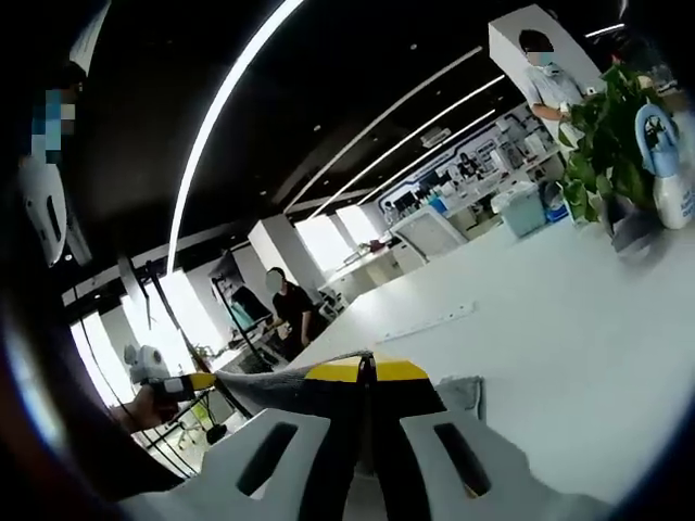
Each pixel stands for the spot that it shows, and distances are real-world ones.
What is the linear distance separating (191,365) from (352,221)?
5192 millimetres

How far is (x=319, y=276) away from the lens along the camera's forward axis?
4.781 meters

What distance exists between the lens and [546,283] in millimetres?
342

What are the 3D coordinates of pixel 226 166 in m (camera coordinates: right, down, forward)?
(-1.861, -1.217, 2.678)

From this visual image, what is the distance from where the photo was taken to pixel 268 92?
192.5 cm

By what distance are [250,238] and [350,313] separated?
14.477 feet

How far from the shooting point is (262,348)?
207.3 cm

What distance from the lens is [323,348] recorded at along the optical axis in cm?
82.1

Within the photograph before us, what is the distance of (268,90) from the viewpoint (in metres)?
1.896

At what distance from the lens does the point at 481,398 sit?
0.758 feet

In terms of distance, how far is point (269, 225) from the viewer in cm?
456.9

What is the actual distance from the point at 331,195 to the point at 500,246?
16.387 feet

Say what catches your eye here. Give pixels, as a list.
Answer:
- towel (272, 388)

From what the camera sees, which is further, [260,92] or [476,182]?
[476,182]

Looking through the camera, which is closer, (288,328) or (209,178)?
(288,328)

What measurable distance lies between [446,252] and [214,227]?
4.202 m

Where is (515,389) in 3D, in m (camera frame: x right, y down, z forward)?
(0.200, 0.174, 0.206)

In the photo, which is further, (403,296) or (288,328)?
(288,328)
